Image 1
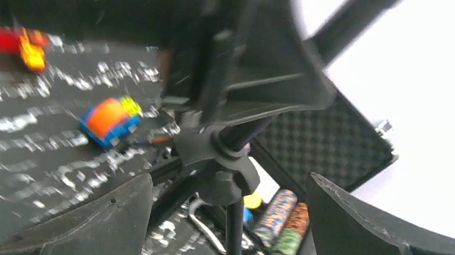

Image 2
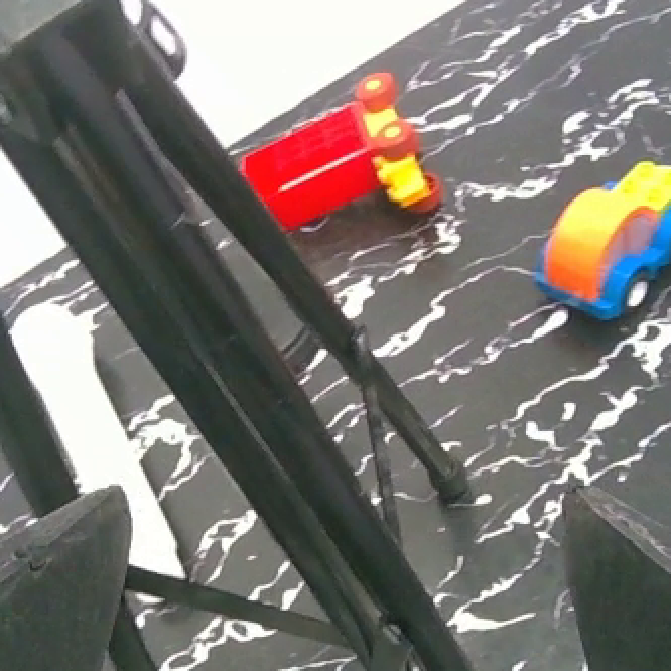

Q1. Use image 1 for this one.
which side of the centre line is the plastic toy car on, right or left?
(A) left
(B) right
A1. A

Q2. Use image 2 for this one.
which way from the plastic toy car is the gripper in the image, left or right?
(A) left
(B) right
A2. A

